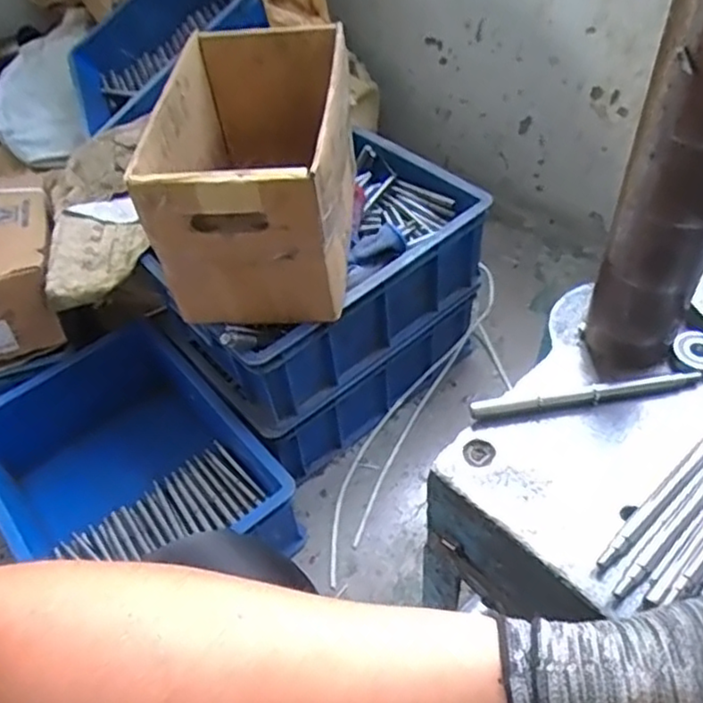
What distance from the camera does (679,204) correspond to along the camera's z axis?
38.9 cm

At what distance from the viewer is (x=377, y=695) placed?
0.26 meters

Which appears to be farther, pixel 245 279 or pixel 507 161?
pixel 507 161

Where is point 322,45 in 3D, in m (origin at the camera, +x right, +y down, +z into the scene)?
(-0.035, -0.372, 0.807)

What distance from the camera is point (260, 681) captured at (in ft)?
0.86

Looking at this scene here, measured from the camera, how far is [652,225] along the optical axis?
40.4 cm

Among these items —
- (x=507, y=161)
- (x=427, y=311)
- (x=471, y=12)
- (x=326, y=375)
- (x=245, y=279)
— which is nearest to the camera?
(x=245, y=279)

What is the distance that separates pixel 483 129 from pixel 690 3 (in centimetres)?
97.0

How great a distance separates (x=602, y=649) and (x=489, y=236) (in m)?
1.07

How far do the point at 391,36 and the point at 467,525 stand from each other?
1.15m

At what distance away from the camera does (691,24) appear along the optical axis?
321mm

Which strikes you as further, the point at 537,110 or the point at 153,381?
the point at 537,110

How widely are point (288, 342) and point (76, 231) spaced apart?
1.227 ft

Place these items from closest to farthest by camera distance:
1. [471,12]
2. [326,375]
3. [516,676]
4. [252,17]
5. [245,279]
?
[516,676]
[245,279]
[326,375]
[252,17]
[471,12]

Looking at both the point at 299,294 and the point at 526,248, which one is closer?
the point at 299,294

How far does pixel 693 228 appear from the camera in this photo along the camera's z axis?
1.324 ft

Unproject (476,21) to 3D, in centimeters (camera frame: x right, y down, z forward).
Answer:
(21.5, -56.6, 114.3)

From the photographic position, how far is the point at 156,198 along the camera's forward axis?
644mm

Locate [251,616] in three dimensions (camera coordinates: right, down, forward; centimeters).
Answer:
(-4.3, 11.3, 28.5)

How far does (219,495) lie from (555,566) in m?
0.56

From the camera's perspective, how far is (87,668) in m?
0.27

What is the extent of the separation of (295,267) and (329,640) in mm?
469

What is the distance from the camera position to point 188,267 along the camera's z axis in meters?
0.71
